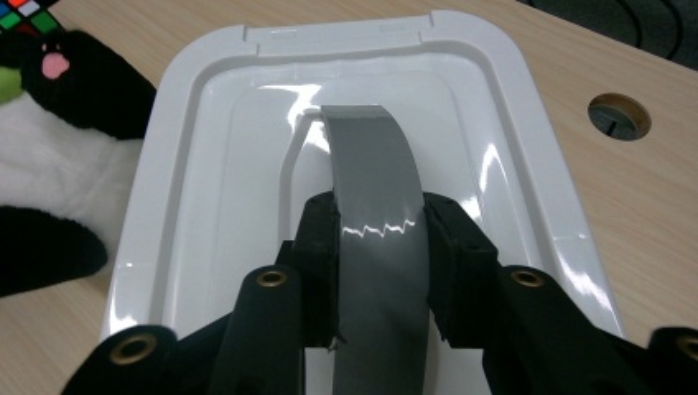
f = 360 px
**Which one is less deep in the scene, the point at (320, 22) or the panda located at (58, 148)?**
That would be the panda located at (58, 148).

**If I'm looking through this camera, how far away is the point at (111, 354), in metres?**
I'd estimate 0.055 m.

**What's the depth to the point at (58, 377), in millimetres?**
238 mm, roughly.

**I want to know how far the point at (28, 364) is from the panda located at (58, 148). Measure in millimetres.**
Just about 158 mm.

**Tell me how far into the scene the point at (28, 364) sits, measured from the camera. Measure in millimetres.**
It's about 242 mm away.

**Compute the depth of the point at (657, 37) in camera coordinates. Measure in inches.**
45.7 in from the camera.

